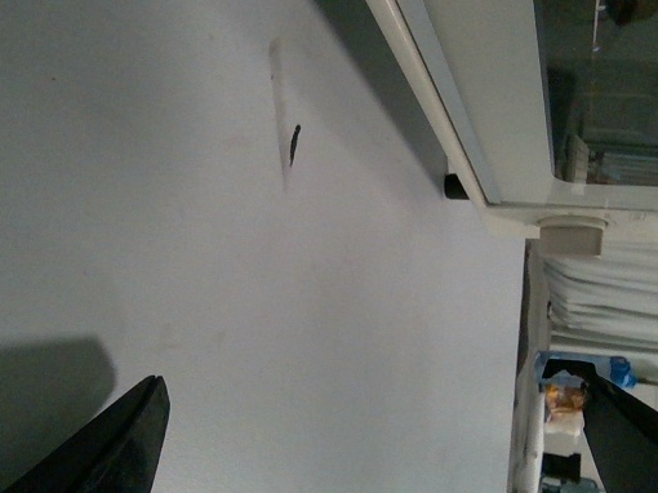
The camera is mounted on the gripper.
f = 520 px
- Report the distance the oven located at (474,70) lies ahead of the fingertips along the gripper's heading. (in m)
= 0.096
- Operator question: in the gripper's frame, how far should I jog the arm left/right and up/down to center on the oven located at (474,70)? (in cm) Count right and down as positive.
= [4.1, -4.3]
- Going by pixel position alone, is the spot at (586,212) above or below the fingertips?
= above
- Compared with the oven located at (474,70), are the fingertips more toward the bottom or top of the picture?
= bottom
